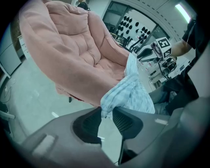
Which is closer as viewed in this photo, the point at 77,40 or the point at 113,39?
the point at 77,40

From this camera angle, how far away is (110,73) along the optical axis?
50.0 cm

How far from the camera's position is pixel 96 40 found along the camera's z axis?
382 millimetres

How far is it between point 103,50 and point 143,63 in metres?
2.732

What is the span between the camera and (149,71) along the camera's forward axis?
219.0 cm

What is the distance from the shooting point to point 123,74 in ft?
1.660

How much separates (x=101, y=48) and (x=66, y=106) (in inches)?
29.73

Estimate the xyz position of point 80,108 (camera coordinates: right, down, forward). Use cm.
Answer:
(-30.1, 31.3, 51.4)

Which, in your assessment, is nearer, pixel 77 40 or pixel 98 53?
pixel 77 40

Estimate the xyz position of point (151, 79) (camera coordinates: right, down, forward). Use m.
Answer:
(2.414, -0.147, 2.064)

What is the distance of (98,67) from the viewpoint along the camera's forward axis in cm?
46.5

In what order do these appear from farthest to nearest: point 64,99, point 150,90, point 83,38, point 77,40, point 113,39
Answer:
point 150,90 → point 64,99 → point 113,39 → point 83,38 → point 77,40

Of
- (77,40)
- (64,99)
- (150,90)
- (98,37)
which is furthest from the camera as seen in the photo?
(150,90)

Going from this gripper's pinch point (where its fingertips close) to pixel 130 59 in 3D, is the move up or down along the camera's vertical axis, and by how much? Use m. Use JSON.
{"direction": "up", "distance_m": 0.271}

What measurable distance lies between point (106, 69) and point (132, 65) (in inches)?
9.89

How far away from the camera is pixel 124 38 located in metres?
1.034

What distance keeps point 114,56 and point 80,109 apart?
71.9cm

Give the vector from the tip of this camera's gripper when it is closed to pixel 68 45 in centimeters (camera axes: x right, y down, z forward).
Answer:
(-19.4, -23.7, 6.8)

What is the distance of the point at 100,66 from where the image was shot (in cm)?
47.8

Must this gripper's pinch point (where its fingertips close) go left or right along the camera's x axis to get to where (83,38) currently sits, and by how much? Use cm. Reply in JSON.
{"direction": "left", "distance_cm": 17.4}

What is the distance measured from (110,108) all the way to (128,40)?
1655 mm

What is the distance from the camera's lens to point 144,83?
5.089 ft

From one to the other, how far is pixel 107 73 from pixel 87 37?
0.363 meters

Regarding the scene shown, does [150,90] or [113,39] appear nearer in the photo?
[113,39]

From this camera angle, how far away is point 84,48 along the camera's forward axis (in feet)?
1.024

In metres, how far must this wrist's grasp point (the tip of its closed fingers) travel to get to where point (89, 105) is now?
0.564

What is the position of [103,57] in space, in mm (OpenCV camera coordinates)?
(-20, -270, 506)
